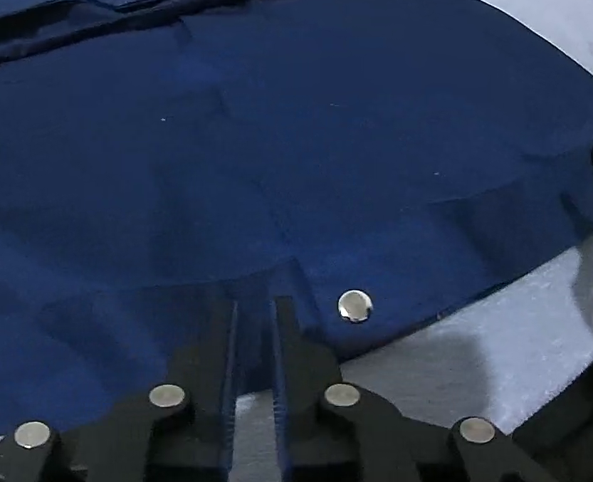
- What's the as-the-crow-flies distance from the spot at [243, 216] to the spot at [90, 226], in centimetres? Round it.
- The 3D distance between the spot at [243, 216] and the spot at [90, 226] comes to 7 cm.
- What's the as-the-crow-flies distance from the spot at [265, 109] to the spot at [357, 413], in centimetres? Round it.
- The 3D distance between the spot at [265, 109] and the spot at [357, 413] comes to 20 cm.
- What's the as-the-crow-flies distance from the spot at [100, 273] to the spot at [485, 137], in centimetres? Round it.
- The 3D distance between the spot at [100, 273] and the spot at [485, 137] comes to 22 cm.
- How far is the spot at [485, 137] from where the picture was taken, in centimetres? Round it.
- The spot at [485, 137] has a depth from the camera of 24 cm.
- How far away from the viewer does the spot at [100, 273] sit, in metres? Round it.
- From the viewpoint of this photo, the spot at [100, 273] is 0.17 m away.
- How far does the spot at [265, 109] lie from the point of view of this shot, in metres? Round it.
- From where the picture was taken, the spot at [265, 109] is about 0.24 m away.
